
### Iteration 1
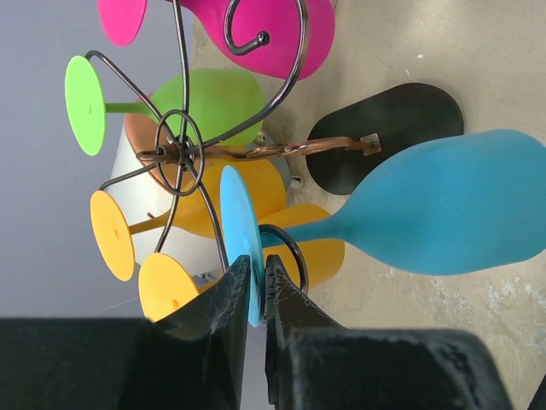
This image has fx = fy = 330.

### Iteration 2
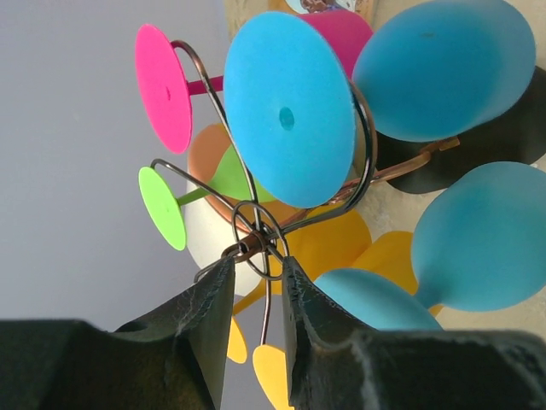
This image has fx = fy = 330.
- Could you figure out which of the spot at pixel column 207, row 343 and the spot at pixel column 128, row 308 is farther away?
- the spot at pixel column 128, row 308
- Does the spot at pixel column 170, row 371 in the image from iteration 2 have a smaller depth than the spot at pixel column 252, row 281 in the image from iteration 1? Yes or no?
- yes
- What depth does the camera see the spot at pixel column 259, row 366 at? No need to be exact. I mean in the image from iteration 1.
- roughly 61cm
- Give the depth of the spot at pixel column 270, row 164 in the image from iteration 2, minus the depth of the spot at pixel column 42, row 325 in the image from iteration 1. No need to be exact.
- 10cm
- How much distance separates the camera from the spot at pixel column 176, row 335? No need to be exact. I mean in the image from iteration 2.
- roughly 6cm
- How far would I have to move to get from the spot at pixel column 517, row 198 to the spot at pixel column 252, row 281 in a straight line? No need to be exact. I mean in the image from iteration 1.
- roughly 12cm
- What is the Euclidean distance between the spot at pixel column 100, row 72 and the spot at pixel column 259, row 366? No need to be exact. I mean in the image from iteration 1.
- roughly 60cm
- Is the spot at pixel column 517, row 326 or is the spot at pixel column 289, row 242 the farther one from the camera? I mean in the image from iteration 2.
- the spot at pixel column 517, row 326
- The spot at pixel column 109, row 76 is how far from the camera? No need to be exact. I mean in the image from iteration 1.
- roughly 60cm
